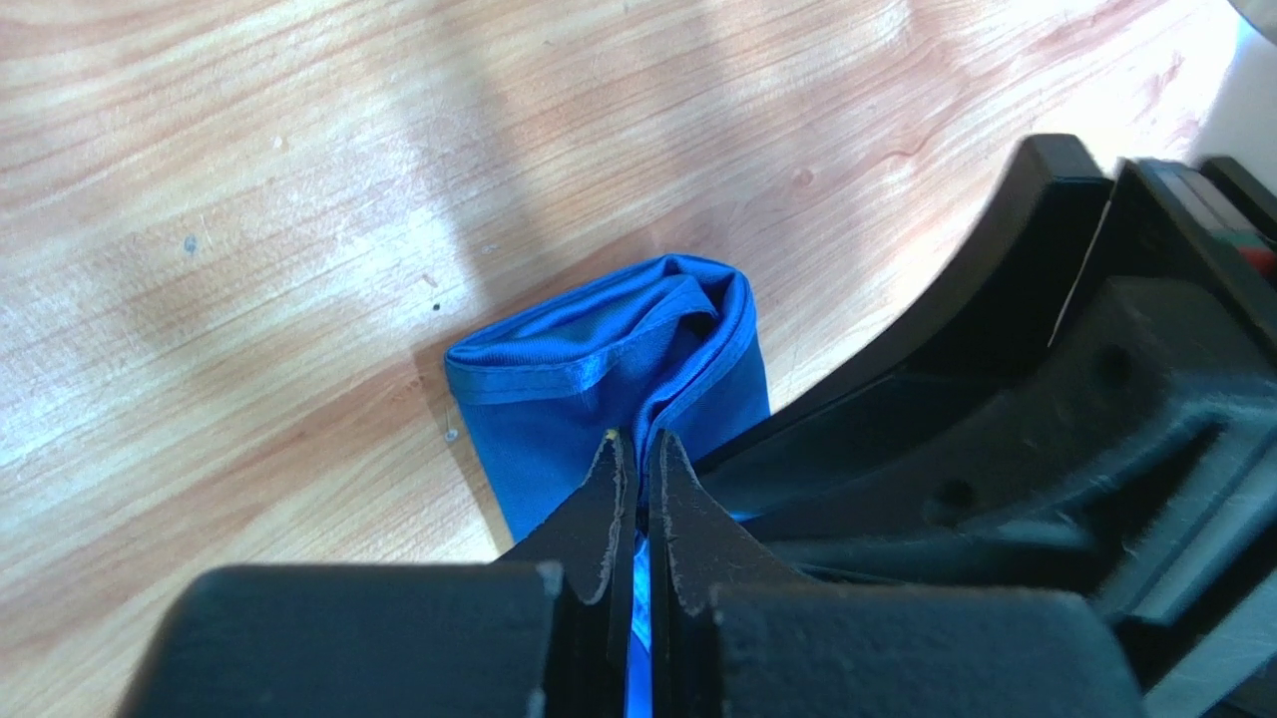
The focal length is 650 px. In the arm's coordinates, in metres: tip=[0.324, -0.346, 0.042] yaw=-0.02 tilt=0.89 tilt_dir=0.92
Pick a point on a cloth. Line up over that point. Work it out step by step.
Cloth: pixel (632, 355)
Spot straight below the gripper: (575, 416)
Offset right in the image ≈ 0.000 m
Offset up in the image ≈ 0.021 m
Image right, in the arm's axes = (cos(yaw), sin(yaw)) = (cos(-0.02), sin(-0.02)) = (1.000, -0.020)
Image up, in the arm's axes = (-sin(yaw), cos(yaw)) = (0.020, 1.000)
Move = offset right × image right + offset up × image up = 0.000 × (1.000, -0.020) + 0.021 × (0.020, 1.000) = (0.000, 0.021) m
Goal = tip + move = (0.324, -0.346) + (0.000, 0.021) = (0.324, -0.325) m
Length of the move = √(0.000² + 0.021²) = 0.021 m
Lined up already (within 0.02 m)? 0.021 ≥ 0.02, so no
